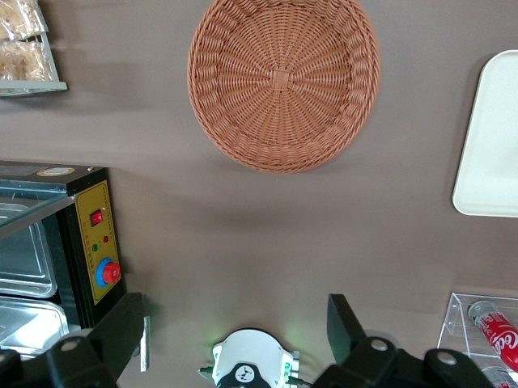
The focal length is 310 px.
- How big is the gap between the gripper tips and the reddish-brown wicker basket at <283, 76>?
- 43.8 cm.
